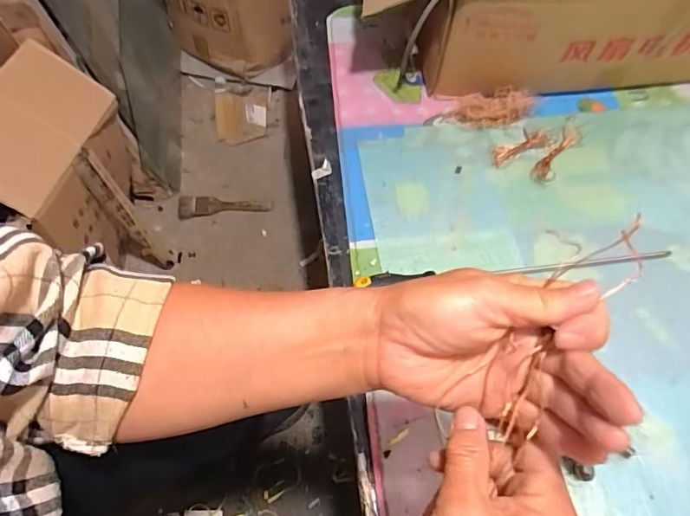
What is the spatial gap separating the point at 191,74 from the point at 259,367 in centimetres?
114.6

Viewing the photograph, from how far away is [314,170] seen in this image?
0.70 meters

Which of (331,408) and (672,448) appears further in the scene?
(331,408)

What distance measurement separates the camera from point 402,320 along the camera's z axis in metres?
0.25

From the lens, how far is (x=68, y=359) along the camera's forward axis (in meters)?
0.27

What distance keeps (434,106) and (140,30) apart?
73.7 centimetres

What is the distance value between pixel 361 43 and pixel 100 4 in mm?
476

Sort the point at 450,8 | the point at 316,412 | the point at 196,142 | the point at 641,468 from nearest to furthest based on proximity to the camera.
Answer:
1. the point at 641,468
2. the point at 450,8
3. the point at 316,412
4. the point at 196,142

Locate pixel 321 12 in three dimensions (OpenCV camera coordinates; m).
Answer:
(-0.044, -0.452, 0.904)

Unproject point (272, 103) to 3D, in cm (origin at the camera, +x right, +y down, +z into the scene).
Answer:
(-17.7, -37.9, 120.4)

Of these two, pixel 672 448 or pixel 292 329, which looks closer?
pixel 292 329

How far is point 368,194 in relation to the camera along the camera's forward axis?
0.67 m

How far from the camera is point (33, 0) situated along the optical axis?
662 millimetres

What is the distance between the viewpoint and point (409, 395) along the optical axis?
268 mm

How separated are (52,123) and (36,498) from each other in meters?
0.56

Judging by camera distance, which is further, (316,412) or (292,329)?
(316,412)

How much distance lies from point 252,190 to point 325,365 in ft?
2.63

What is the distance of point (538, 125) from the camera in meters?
0.74

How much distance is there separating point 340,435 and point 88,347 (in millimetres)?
565

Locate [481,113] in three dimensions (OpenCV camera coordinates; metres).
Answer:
(0.199, -0.210, 0.716)

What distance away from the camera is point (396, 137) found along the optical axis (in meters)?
0.71

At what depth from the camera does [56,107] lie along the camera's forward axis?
68.0 cm

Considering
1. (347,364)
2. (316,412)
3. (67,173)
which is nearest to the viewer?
(347,364)
